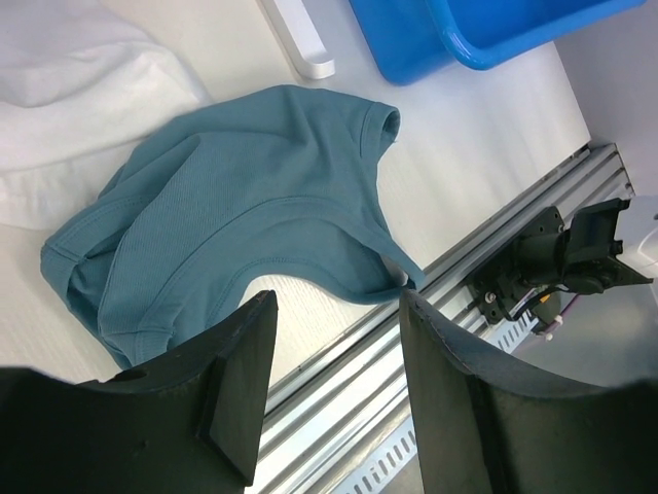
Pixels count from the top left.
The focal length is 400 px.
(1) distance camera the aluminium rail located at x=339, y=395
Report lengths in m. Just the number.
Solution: 0.389
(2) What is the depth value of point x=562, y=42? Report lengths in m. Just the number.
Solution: 0.608
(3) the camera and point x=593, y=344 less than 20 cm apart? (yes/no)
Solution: no
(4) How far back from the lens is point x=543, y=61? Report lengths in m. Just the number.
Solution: 0.587
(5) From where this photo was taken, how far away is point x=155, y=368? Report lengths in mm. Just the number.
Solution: 77
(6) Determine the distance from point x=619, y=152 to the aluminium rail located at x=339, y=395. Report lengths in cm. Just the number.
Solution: 61.7
